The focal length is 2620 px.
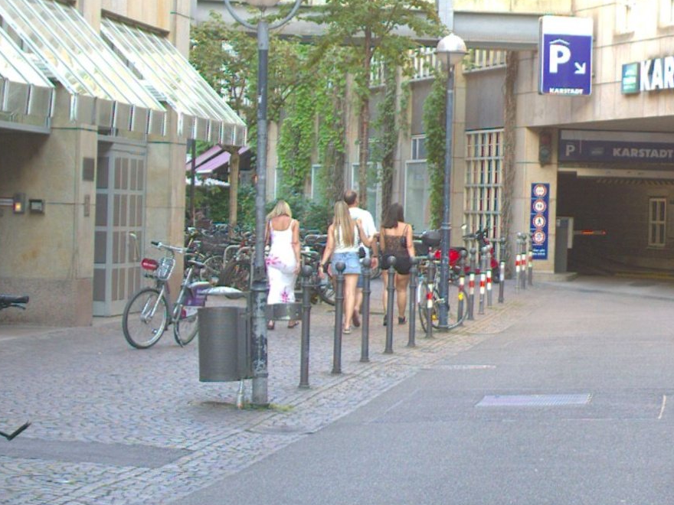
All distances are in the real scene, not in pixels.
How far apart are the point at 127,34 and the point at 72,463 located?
17.4m

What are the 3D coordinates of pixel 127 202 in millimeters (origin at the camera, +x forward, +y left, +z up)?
(34826, 2772, 655)

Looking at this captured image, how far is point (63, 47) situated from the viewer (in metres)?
27.1

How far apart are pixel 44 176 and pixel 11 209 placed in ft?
8.67

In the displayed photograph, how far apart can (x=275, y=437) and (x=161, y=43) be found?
15.9 m

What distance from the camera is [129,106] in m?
28.2

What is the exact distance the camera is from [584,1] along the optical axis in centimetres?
5289

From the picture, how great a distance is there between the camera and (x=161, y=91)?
99.9 ft

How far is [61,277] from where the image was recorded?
3161cm

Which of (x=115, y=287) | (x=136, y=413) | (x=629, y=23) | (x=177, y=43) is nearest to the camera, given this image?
(x=136, y=413)

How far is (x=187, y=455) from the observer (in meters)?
16.7

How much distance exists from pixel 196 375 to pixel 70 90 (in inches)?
146

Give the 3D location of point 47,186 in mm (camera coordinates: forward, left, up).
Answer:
(31621, 3468, 790)

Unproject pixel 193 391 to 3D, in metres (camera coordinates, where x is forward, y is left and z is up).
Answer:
(21.92, 1.20, -1.15)

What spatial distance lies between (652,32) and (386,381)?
26.1m

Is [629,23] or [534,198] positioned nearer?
[629,23]

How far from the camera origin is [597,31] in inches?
1996

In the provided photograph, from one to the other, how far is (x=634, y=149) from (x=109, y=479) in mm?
41294

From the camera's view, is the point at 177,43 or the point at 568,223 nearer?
the point at 177,43

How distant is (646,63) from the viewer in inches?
1945

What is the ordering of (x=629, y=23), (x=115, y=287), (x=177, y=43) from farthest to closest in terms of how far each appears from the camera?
1. (x=629, y=23)
2. (x=177, y=43)
3. (x=115, y=287)

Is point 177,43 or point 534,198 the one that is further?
point 534,198

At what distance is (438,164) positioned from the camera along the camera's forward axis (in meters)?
64.5
